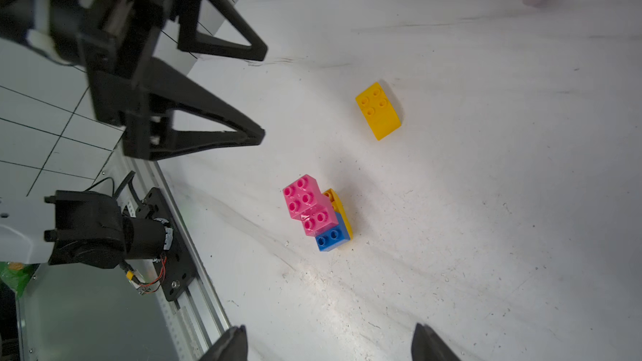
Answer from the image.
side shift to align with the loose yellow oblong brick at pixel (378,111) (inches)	2 right
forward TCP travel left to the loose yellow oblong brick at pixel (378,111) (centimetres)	24
